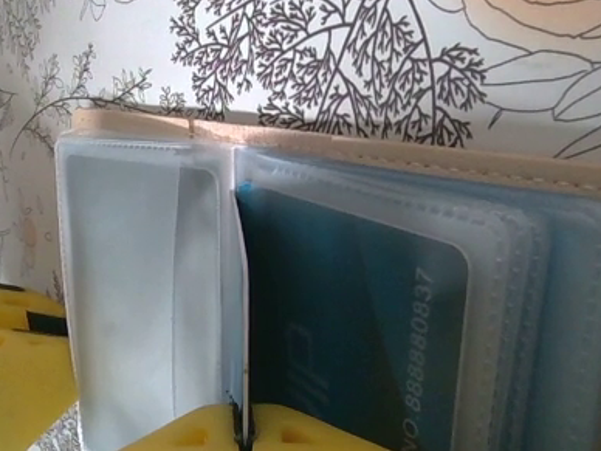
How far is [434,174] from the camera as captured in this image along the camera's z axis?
9.2 centimetres

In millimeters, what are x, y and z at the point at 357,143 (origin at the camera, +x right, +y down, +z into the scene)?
(9, -14, 105)

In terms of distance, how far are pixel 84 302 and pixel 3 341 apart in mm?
30

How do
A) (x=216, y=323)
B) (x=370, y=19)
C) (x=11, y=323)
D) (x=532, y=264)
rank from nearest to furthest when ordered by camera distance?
(x=532, y=264), (x=370, y=19), (x=216, y=323), (x=11, y=323)

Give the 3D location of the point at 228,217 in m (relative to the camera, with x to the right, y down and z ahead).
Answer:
(-0.014, -0.002, 0.115)

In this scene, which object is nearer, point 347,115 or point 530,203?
point 530,203

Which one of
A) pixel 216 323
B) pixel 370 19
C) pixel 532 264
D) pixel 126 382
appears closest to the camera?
pixel 532 264

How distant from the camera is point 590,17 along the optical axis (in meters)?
0.077

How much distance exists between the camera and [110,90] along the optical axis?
164 mm

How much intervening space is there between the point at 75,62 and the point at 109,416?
10.4 cm

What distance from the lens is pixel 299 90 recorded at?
0.113 meters

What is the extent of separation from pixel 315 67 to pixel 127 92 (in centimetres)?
6.9

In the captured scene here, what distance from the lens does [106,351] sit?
0.153m

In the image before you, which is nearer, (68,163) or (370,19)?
(370,19)

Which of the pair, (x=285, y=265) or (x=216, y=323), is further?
(x=216, y=323)

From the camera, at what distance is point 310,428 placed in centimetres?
8.2

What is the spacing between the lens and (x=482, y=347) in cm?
8.0

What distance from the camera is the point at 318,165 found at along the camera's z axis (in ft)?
0.326

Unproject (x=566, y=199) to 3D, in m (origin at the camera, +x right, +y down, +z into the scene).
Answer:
(0.031, -0.003, 0.074)

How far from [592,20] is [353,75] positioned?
0.124ft

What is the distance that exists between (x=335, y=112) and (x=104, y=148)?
0.061m

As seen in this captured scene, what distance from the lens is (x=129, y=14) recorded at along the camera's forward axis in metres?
0.152
